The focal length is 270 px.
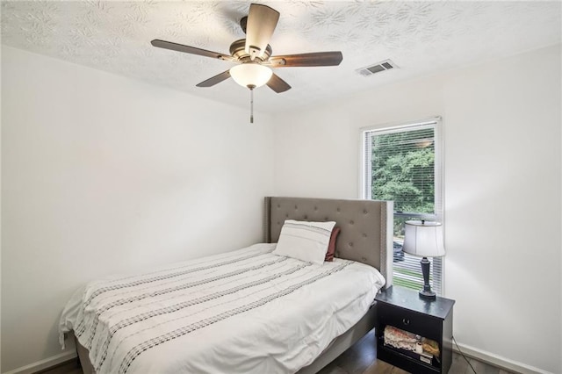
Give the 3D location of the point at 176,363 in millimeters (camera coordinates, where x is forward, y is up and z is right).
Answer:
(1171, -767, -455)

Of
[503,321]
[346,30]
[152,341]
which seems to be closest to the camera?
[152,341]

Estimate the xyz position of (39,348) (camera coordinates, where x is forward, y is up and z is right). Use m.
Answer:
(2.10, -1.26, -1.88)

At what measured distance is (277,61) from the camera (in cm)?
162

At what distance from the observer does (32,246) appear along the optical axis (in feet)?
6.77

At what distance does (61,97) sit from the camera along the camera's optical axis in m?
2.18

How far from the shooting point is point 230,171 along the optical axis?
3.34 metres

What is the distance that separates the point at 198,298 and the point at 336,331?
99cm

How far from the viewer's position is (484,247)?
2213 mm

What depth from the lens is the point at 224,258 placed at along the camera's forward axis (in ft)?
9.06

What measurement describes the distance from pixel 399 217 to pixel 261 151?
194 centimetres

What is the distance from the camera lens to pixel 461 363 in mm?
2199

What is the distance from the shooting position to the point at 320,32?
5.75 ft

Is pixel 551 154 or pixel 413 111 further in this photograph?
pixel 413 111

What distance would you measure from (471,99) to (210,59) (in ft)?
7.22

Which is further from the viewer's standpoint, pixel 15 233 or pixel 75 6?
pixel 15 233

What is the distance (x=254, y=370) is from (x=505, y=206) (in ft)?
7.18

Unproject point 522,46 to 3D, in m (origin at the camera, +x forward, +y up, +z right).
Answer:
(1.99, 1.03, 1.78)

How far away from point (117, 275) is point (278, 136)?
8.22 ft

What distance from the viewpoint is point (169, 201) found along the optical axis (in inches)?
109

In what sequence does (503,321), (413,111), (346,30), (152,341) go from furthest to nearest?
1. (413,111)
2. (503,321)
3. (346,30)
4. (152,341)

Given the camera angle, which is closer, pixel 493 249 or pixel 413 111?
pixel 493 249

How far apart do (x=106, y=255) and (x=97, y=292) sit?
59 centimetres
